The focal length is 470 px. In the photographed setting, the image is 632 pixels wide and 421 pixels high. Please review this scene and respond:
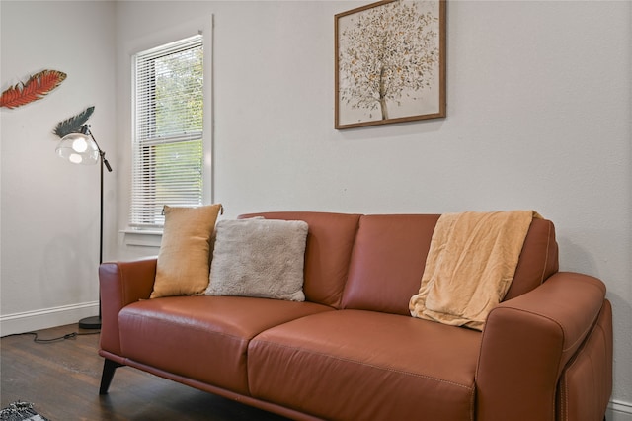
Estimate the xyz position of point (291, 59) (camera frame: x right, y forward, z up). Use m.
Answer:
(-0.15, 2.97, 0.94)

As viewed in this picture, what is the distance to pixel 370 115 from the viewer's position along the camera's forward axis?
2617 millimetres

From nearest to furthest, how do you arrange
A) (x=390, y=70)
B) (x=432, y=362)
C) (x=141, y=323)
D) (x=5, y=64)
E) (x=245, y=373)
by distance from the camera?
(x=432, y=362), (x=245, y=373), (x=141, y=323), (x=390, y=70), (x=5, y=64)

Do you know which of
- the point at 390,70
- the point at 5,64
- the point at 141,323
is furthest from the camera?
the point at 5,64

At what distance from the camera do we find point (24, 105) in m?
3.47

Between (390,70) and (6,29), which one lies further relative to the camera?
(6,29)

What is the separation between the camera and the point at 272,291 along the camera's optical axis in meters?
2.29

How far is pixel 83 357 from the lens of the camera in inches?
113

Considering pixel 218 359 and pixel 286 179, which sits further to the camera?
pixel 286 179

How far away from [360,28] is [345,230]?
3.81 ft

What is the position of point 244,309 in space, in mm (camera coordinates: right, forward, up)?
(-305, 2018, -422)

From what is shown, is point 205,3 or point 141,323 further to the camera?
point 205,3

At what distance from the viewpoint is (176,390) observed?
7.73 ft

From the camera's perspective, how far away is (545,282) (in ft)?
5.82

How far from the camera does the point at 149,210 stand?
12.7 ft

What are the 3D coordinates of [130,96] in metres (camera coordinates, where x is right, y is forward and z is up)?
(-1.56, 3.99, 0.96)

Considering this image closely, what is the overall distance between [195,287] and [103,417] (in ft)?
2.27

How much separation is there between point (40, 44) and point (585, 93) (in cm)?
366

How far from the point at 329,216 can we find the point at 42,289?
248cm

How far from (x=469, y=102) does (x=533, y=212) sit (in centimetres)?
69

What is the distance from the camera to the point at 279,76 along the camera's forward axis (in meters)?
3.03

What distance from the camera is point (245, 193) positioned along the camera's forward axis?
3201 millimetres

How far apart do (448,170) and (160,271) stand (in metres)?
1.55
